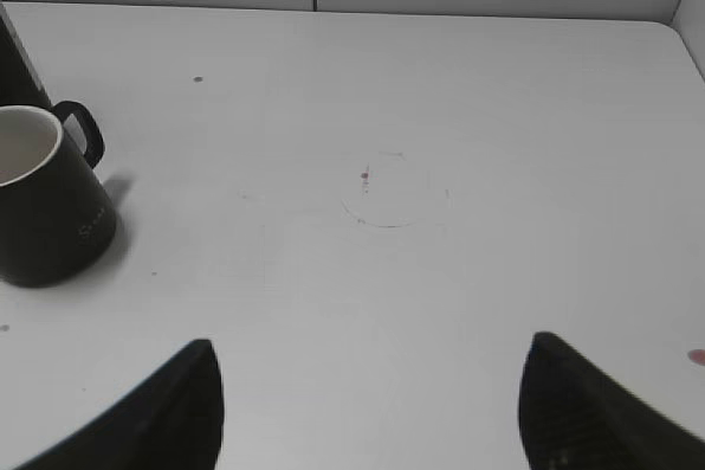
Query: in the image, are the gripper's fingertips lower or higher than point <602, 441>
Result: higher
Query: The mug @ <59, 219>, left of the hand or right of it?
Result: left
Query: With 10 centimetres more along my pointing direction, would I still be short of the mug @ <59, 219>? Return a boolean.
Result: true
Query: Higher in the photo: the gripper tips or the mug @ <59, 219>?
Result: the mug @ <59, 219>
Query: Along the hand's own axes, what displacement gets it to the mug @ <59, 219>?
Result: left by 19.3 centimetres, down by 5.4 centimetres, forward by 24.9 centimetres
